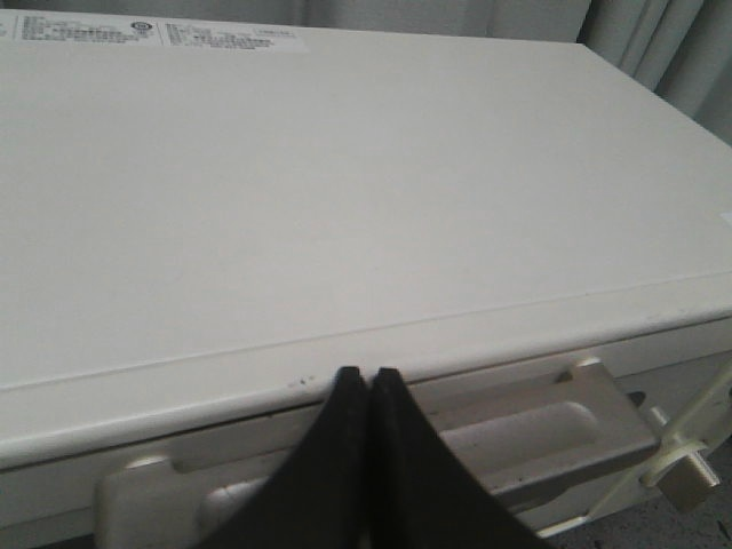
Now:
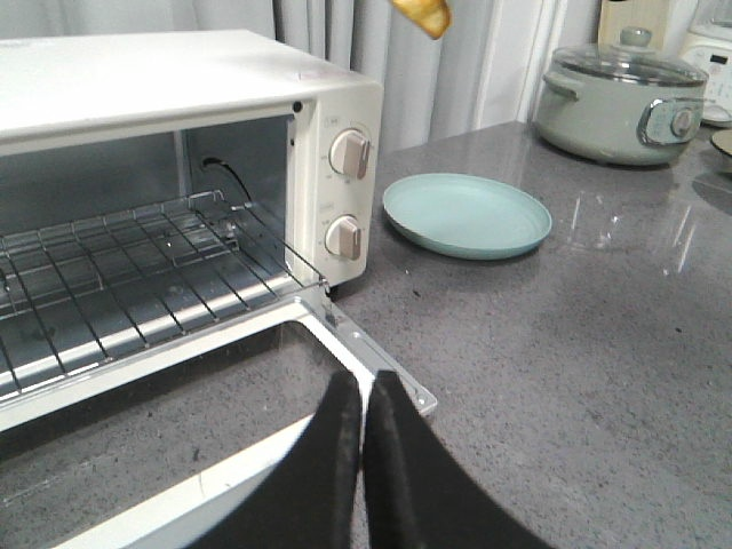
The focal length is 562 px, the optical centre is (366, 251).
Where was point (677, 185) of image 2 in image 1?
out of view
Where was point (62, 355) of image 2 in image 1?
out of view
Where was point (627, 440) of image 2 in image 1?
out of view
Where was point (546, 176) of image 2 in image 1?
out of view
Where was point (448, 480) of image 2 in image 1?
on the gripper
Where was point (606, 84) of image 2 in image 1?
out of view
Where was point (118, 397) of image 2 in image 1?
out of view
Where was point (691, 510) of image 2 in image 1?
out of view
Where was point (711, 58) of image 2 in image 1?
out of view
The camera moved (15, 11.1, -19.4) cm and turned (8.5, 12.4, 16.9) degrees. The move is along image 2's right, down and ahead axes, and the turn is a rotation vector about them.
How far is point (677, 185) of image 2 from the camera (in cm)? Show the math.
In image 1: out of view, so can't triangulate
Depth by eye: about 81.7 cm
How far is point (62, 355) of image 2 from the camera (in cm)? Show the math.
In image 1: out of view, so can't triangulate
Depth by eye: about 37.7 cm
